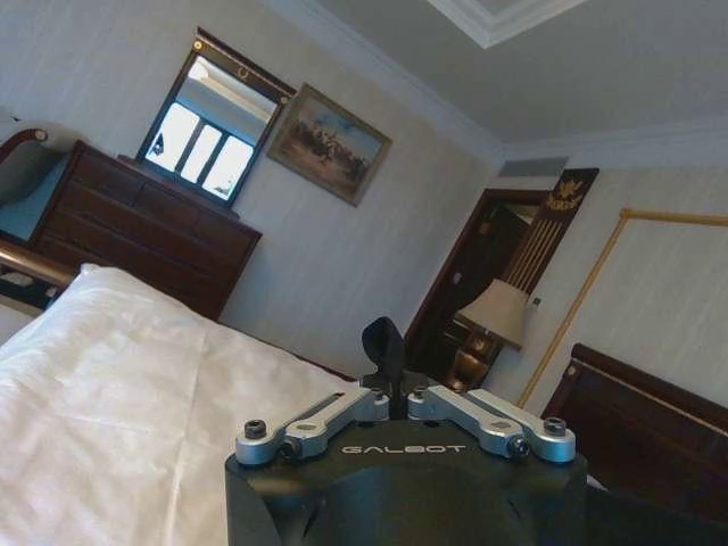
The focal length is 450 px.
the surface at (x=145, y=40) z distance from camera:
115 inches
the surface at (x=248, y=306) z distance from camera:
137 inches
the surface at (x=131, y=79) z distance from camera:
115 inches
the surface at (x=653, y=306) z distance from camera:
84 inches
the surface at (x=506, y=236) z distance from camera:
151 inches
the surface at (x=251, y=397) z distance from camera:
42 inches
